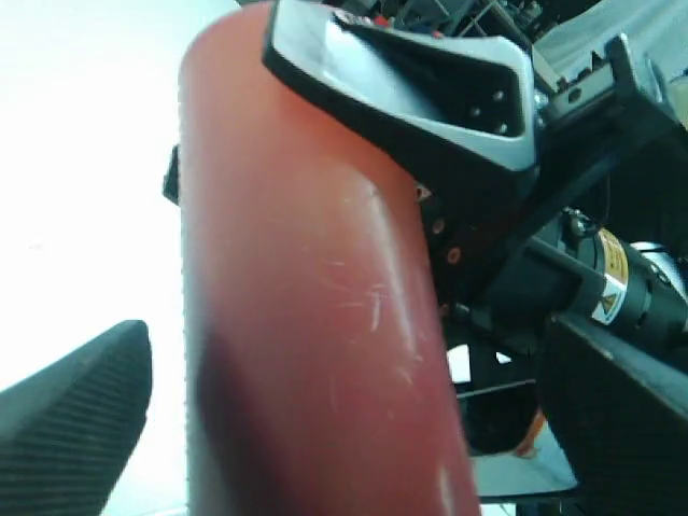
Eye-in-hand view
camera range gap point (87, 79) over the bottle located at (312, 321):
30.8 cm
more distant of point (473, 92) / point (258, 482):
point (473, 92)
nearest to cam (point (135, 424)|point (495, 235)):
point (135, 424)
point (104, 317) depth:
31.2 cm
estimated depth of point (286, 309):
10.5 cm
